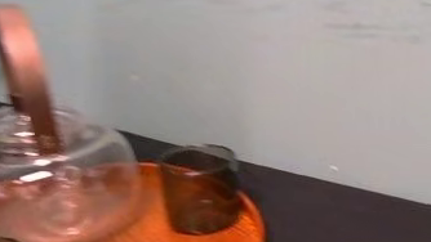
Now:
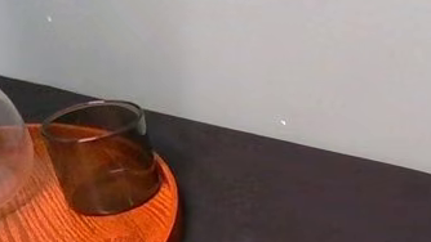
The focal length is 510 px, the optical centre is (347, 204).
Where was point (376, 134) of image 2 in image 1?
[414, 178]
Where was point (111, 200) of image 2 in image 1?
[201, 223]
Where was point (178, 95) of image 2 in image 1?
[245, 143]
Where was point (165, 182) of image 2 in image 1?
[246, 211]
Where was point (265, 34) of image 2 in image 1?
[326, 96]
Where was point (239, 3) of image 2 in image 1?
[306, 71]
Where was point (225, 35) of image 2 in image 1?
[291, 96]
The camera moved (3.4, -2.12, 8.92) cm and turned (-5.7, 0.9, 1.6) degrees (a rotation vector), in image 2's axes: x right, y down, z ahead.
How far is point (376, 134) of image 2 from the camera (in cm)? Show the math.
Match in image 1: (414, 178)
Lens distortion: small
With the camera's turn undone = (414, 178) rotated by (5.7, -0.9, -1.6) degrees = (405, 125)
Disparity in x = 405 − 376 = 29 px
Pixels from centre = 405 − 347 = 58 px
Depth = (focal length × move right − pixels from centre × move ahead) / disparity = (510 × 3.4 − 58 × 8.92) / 29 = (1734 − 517.36) / 29 = 1216.64 / 29 = 42.0 cm
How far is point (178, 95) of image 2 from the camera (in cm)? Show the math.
Match in image 1: (245, 143)
Lens distortion: small
With the camera's turn undone = (245, 143) rotated by (5.7, -0.9, -1.6) degrees = (232, 94)
Disparity in x = 232 − 178 = 54 px
Pixels from centre = 232 − 347 = -115 px
Depth = (focal length × move right − pixels from centre × move ahead) / disparity = (510 × 3.4 − (-115) × 8.92) / 54 = (1734 − (-1025.8)) / 54 = 2759.8 / 54 = 51.1 cm
